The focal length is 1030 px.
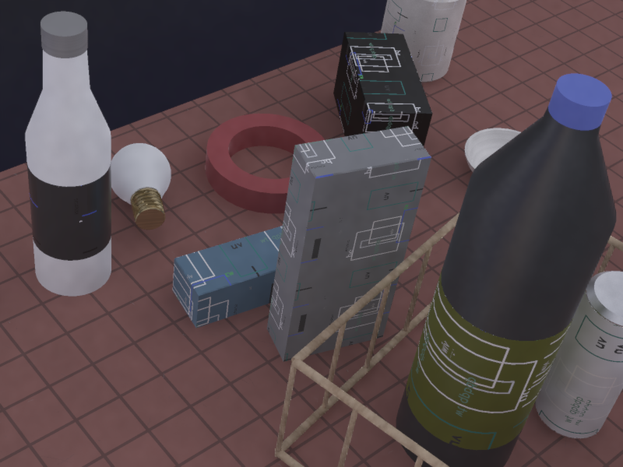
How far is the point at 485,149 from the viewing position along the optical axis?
100.6cm

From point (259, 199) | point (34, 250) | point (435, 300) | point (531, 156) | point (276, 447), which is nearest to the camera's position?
point (531, 156)

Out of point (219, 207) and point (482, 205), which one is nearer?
point (482, 205)

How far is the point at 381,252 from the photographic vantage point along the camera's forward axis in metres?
0.744

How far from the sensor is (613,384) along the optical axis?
0.724 m

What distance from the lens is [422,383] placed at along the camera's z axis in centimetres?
69.7

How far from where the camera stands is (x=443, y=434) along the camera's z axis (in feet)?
2.302

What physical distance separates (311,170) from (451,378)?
0.534 ft

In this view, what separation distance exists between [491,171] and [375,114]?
337 millimetres

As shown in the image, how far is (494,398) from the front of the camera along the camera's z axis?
0.664 metres

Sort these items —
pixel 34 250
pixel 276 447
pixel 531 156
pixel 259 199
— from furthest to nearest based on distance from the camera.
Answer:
pixel 259 199
pixel 34 250
pixel 276 447
pixel 531 156

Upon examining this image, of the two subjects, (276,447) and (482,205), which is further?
(276,447)

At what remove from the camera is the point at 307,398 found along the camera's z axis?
76.8 cm

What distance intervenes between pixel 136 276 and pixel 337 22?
36.25 inches

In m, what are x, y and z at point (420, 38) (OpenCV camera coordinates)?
(0.111, -0.199, 1.044)

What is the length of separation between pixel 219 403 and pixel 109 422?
0.081 meters

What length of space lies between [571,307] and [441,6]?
1.585 feet

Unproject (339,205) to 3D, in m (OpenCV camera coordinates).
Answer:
(0.019, -0.019, 0.689)

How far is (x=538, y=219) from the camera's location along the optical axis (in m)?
0.569

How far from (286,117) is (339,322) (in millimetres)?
342

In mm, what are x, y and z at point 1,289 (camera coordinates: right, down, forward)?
(-244, 44, 806)

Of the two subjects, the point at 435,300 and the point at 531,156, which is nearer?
the point at 531,156

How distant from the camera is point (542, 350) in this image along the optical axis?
2.095 ft
